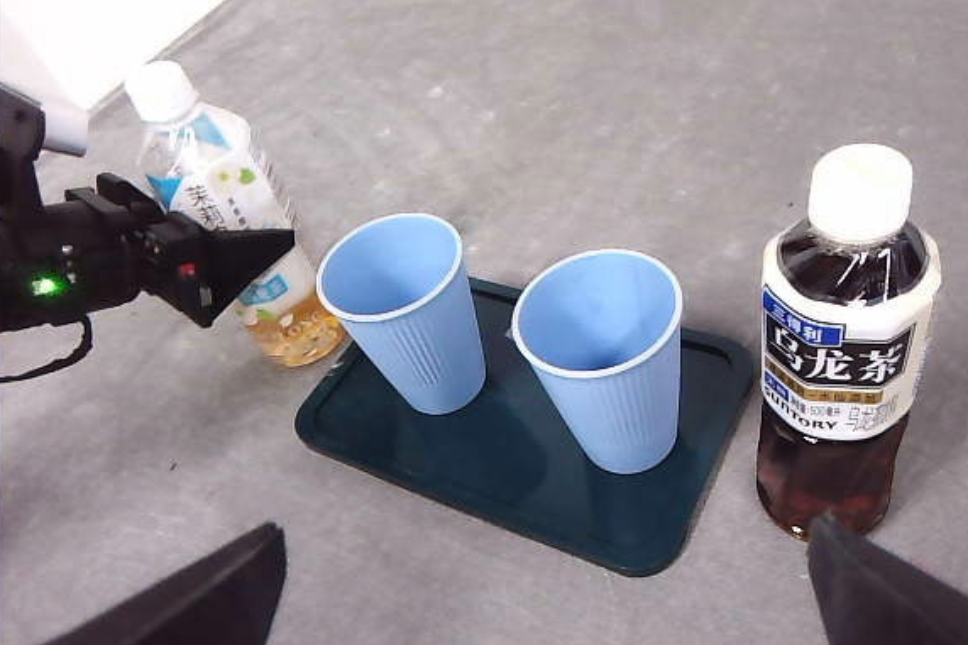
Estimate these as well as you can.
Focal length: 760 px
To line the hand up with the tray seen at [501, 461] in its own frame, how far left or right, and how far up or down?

It's 0.027 metres to the left and 0.145 metres down.

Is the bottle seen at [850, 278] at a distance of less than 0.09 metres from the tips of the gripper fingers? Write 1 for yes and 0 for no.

0

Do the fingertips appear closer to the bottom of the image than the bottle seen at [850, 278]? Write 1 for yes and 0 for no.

1.

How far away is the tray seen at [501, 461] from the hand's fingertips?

Close to 0.327 metres.

